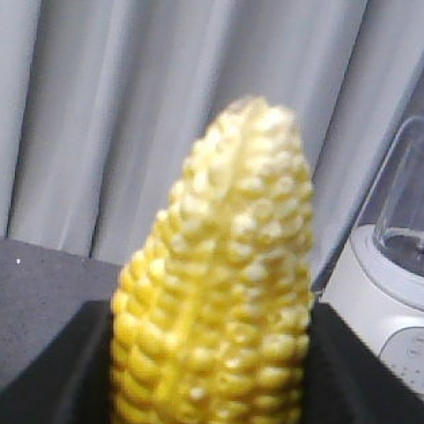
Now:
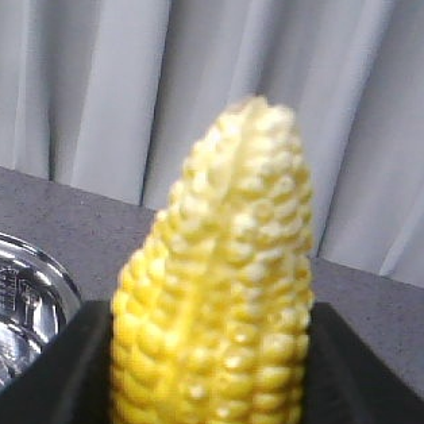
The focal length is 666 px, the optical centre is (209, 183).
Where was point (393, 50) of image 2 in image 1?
[228, 90]
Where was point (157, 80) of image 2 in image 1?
[22, 116]
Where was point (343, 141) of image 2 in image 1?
hidden
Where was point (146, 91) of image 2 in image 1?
[11, 126]
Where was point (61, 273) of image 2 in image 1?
out of view
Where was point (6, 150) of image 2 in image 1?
out of view
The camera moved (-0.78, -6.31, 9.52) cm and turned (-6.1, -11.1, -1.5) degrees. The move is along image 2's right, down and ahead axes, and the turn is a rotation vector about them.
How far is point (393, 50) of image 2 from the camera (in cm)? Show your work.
Match in image 1: (228, 90)
Lens distortion: small
Corrected for the turn = (228, 90) rotated by (6.1, 11.1, 1.5) degrees = (365, 15)
Disparity in y = 15 − 50 = -35 px
Pixels from centre = 15 − 183 = -168 px
Depth = (focal length × move down − pixels from centre × move ahead) / disparity = (666 × (-6.31) − (-168) × 9.52) / (-35) = (-4202.46 − (-1599.36)) / (-35) = -2603.1 / (-35) = 74.4 cm
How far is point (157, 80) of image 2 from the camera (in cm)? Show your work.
Match in image 1: (22, 116)
Lens distortion: small
Corrected for the turn = (22, 116) rotated by (6.1, 11.1, 1.5) degrees = (156, 44)
Disparity in y = 44 − 80 = -36 px
Pixels from centre = 44 − 183 = -139 px
Depth = (focal length × move down − pixels from centre × move ahead) / disparity = (666 × (-6.31) − (-139) × 9.52) / (-36) = (-4202.46 − (-1323.28)) / (-36) = -2879.18 / (-36) = 80.0 cm
